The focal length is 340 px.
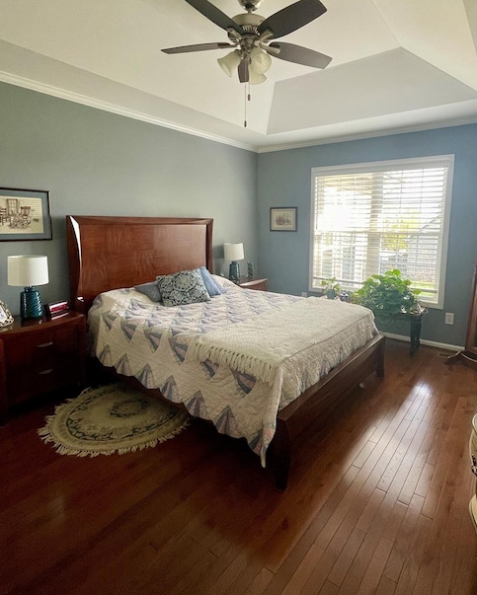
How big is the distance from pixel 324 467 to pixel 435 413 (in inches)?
44.8

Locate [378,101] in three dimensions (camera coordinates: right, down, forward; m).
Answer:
(1.37, -1.92, 3.14)

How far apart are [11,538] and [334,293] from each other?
12.4 feet

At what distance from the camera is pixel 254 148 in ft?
16.3

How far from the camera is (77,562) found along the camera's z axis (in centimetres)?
155

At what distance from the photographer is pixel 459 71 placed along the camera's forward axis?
94.4 inches

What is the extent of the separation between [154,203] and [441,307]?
352cm

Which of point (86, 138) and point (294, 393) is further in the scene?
point (86, 138)

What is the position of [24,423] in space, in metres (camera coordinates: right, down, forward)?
(-1.55, 0.92, 2.65)

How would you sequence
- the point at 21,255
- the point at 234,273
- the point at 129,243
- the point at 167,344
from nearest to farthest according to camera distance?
the point at 167,344
the point at 21,255
the point at 129,243
the point at 234,273

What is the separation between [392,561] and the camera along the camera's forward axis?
4.72 feet

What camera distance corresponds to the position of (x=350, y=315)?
2822mm

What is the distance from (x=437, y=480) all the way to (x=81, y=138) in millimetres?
3845

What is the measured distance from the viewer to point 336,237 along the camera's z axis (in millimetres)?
4564

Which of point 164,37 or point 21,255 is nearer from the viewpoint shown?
point 164,37

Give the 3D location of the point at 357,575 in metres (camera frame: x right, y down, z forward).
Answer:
(0.50, 1.17, 1.40)

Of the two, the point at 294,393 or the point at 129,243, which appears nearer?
the point at 294,393

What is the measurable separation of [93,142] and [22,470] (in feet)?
8.97

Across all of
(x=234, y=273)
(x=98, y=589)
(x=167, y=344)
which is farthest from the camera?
(x=234, y=273)

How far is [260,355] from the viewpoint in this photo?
200cm

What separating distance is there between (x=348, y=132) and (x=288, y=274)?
2.09 metres

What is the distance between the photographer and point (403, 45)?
2429 millimetres

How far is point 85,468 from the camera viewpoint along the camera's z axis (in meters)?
2.14
